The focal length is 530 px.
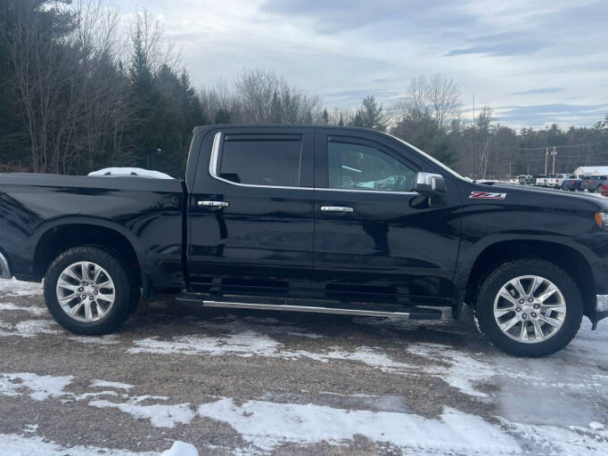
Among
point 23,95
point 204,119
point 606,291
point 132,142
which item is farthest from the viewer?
point 204,119

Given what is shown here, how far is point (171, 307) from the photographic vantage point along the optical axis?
21.1 feet

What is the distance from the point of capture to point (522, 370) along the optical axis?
4.52 meters

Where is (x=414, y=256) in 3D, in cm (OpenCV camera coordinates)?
(99, 26, 476)

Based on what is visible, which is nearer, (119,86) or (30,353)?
(30,353)

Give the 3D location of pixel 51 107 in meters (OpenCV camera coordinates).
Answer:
(-13.26, -6.35, 28.14)

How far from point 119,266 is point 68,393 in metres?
1.45

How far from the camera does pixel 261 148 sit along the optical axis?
5087 millimetres

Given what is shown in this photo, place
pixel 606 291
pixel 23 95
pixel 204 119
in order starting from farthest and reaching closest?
1. pixel 204 119
2. pixel 23 95
3. pixel 606 291

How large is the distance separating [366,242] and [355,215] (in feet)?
0.88

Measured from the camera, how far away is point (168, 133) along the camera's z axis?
1551 inches

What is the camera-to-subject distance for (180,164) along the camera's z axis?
39.3 m

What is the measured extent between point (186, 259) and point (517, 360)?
10.3ft

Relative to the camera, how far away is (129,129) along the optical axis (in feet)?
113

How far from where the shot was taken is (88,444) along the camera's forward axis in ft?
10.3

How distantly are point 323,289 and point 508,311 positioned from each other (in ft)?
5.46

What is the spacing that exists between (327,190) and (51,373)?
8.93ft

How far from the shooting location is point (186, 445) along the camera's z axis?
9.48 feet

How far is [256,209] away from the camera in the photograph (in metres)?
4.86

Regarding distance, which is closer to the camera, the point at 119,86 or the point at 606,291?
the point at 606,291

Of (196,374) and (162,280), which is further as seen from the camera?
(162,280)

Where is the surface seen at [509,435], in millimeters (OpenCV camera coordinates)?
(1312, 1322, 3398)

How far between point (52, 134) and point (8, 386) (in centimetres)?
2785
